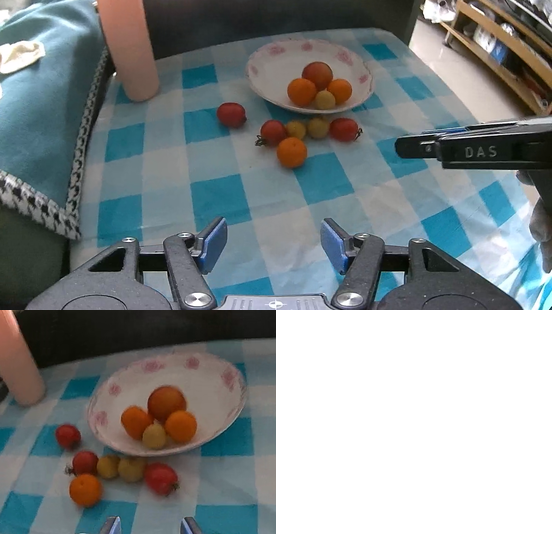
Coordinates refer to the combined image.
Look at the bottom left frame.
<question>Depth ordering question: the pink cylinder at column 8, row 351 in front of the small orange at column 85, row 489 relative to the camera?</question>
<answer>No.</answer>
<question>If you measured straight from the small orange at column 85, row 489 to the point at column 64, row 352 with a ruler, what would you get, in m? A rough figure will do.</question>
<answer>0.32 meters.</answer>
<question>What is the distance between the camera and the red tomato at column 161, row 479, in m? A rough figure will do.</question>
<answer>0.25 meters.</answer>
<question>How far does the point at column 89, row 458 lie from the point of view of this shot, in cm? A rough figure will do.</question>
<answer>29 centimeters.</answer>
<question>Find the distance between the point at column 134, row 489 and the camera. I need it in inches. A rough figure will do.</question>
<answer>11 inches.</answer>
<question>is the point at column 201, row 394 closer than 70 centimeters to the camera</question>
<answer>Yes.</answer>
